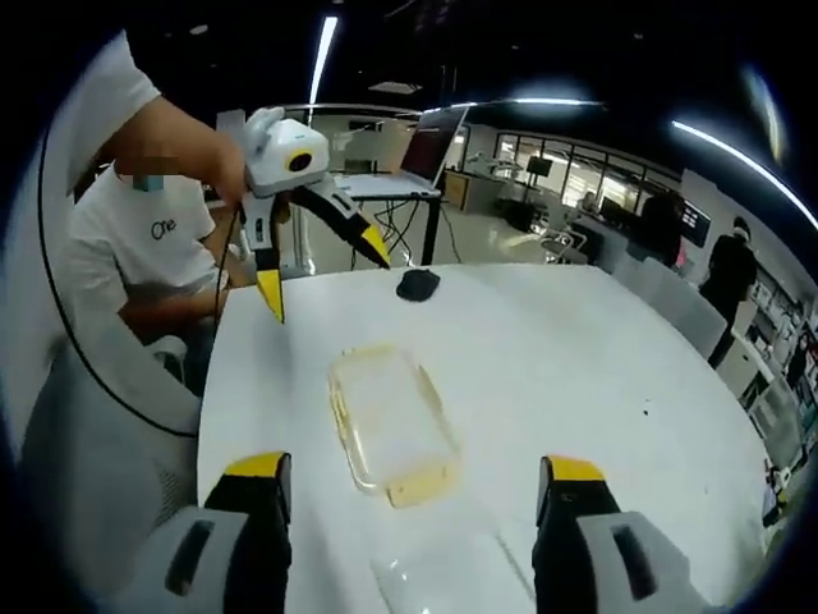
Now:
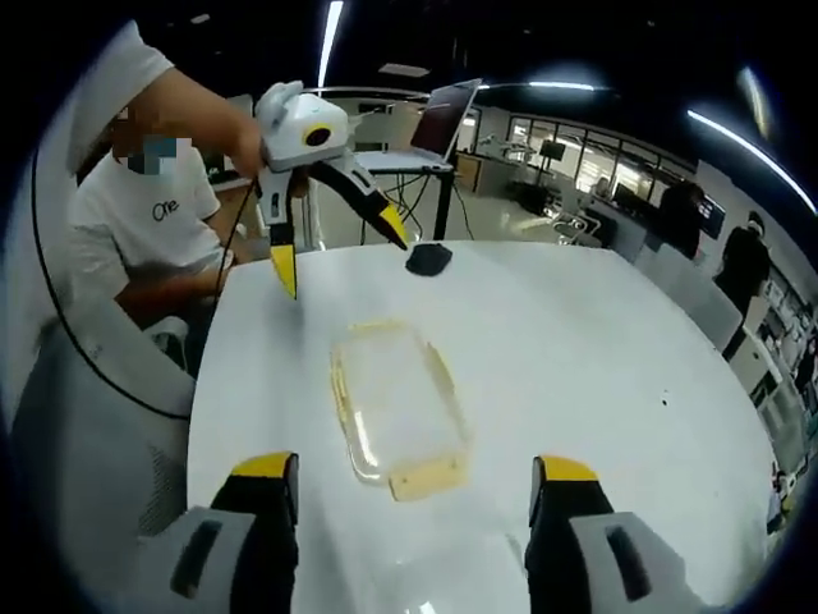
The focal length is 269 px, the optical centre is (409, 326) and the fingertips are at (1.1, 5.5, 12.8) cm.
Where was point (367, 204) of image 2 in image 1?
[349, 227]
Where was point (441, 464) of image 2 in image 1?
[433, 473]
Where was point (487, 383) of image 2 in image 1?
[475, 400]
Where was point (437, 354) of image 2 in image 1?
[427, 376]
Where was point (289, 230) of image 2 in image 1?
[274, 255]
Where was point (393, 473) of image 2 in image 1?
[390, 483]
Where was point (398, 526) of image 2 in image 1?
[395, 530]
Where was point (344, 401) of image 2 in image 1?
[344, 419]
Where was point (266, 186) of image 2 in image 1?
[250, 211]
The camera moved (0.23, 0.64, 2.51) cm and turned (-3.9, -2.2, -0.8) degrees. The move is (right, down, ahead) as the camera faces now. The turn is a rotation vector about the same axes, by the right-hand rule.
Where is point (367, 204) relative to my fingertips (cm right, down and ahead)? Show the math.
Match in image 1: (349, 227)
Lens distortion: too large to triangulate
Depth by eye ~ 24.4 cm
Right of the camera ~ -4.2 cm
Down from the camera ~ -12.1 cm
From the fingertips = (right, down, depth) - fingertips = (-4.2, -12.1, 24.4) - (1.1, 5.5, 12.8) = (-5.3, -17.6, 11.6) cm
Is that point where the fingertips would close? no
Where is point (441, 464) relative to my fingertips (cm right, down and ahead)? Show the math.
Match in image 1: (433, 473)
Lens distortion: too large to triangulate
Depth by eye ~ 20.5 cm
Right of the camera ~ 2.7 cm
Down from the camera ~ 11.6 cm
From the fingertips = (right, down, depth) - fingertips = (2.7, 11.6, 20.5) - (1.1, 5.5, 12.8) = (1.6, 6.1, 7.7) cm
Is that point where the fingertips would close? no
